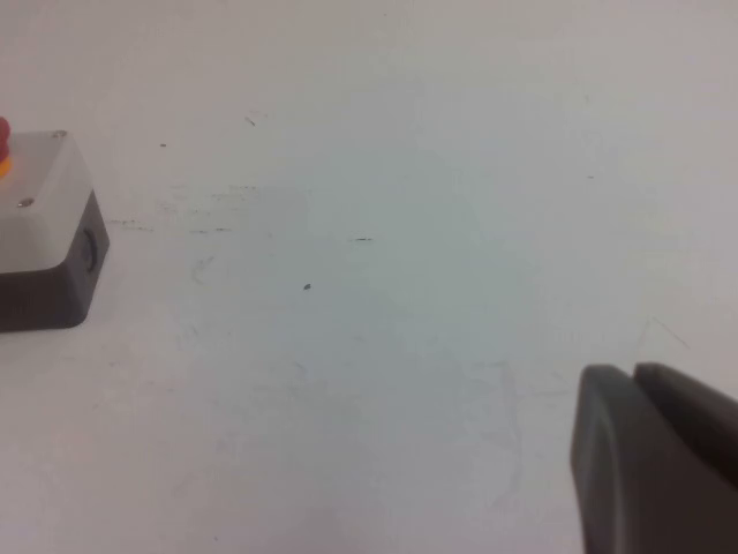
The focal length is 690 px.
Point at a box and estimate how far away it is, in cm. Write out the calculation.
Position in the image: (46, 231)
Endpoints: (54, 130), (54, 328)
Size in the image = 328 - 130 = 198 px
Actual size ≈ 9.1 cm
Depth = focal length · actual size / size in the image = 690 · 9.1 / 198 = 31.7 cm
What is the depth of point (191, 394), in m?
0.290
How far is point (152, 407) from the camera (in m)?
0.285
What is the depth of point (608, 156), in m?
0.409
